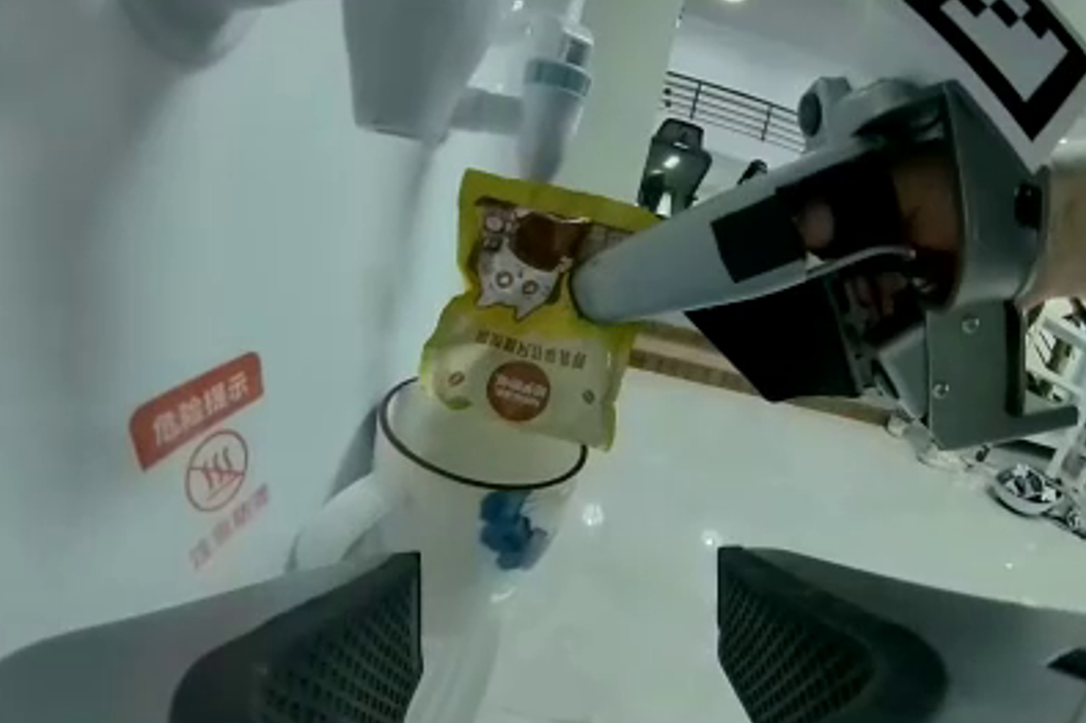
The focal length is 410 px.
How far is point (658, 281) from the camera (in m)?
0.129
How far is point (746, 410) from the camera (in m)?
1.917
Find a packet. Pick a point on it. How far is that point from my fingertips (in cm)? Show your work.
Where the fingertips would meet: pixel (604, 547), depth ≈ 11.0 cm
Packet: pixel (510, 353), depth ≈ 15.5 cm
Ahead = object depth − fingertip depth = 15.5 − 11.0 = 4.5 cm
Right of the fingertips ≈ -3.3 cm
Down from the fingertips ≈ -5.5 cm
Total distance = √(ahead² + right² + down²) = √(4.5² + (-3.3)² + (-5.5)²) = 7.8 cm
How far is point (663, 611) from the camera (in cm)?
72.6
